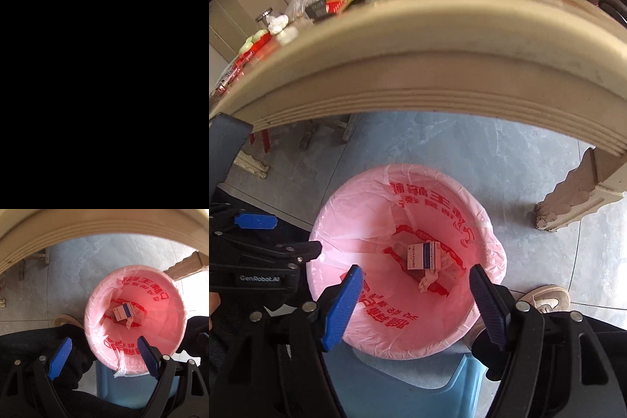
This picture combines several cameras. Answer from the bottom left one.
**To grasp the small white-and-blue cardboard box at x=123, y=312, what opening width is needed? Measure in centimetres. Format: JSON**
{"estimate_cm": 8.4}

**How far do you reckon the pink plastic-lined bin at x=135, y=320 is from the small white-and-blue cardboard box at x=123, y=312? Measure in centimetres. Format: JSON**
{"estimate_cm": 8.4}

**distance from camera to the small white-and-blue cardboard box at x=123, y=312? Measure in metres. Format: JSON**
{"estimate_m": 0.421}

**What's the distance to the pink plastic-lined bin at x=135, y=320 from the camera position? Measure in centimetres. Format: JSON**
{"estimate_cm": 46.0}

